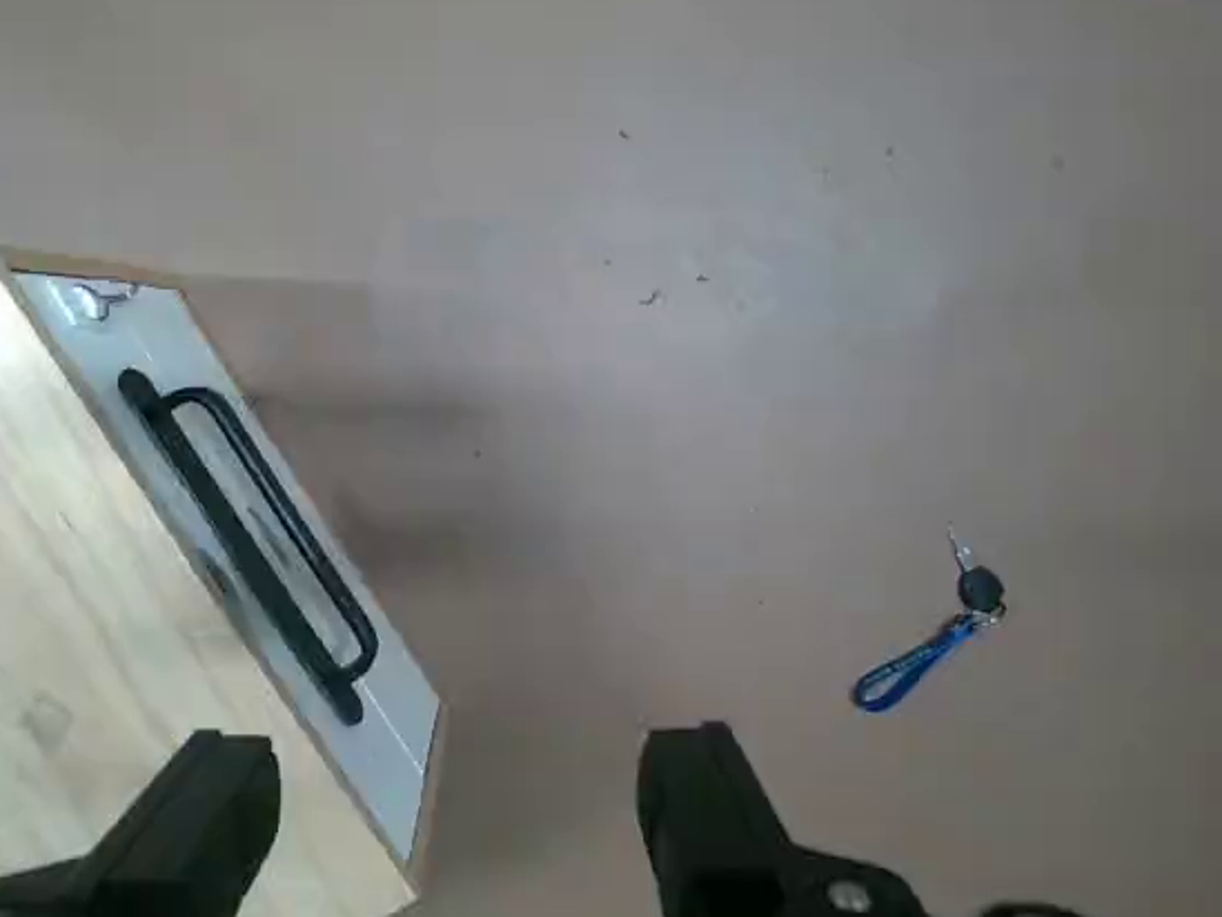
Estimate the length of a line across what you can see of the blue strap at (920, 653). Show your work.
Real size: about 9.7 cm
Endpoints: (860, 707), (966, 614)
Apparent size = sqrt((966 - 860)^2 + (707 - 614)^2) = 141 px
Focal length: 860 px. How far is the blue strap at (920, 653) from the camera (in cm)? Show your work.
Distance = focal length * real size / apparent size = 860 * 9.7 / 141 = 59.2 cm
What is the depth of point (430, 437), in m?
0.572
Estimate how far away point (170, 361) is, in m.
0.467
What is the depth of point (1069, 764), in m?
0.611
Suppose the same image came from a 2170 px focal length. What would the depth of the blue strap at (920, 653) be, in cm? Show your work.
Distance = focal length * real size / apparent size = 2170 * 9.7 / 141 = 149.3 cm
